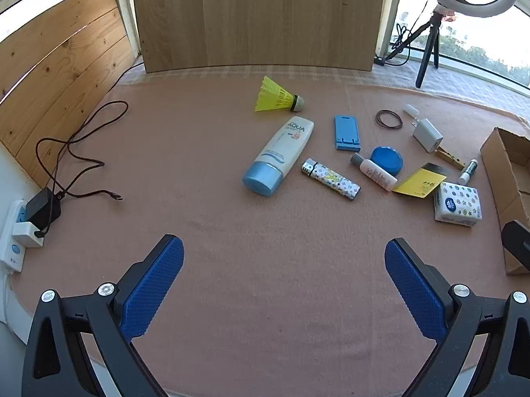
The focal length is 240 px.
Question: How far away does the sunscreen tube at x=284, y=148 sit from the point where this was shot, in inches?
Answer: 12.6 in

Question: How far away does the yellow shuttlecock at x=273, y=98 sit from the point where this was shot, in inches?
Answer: 15.0 in

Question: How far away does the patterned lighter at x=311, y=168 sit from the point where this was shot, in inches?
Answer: 12.7 in

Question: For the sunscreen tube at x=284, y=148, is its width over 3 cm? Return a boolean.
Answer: true

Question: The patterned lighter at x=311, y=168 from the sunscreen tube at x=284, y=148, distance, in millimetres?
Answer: 44 mm

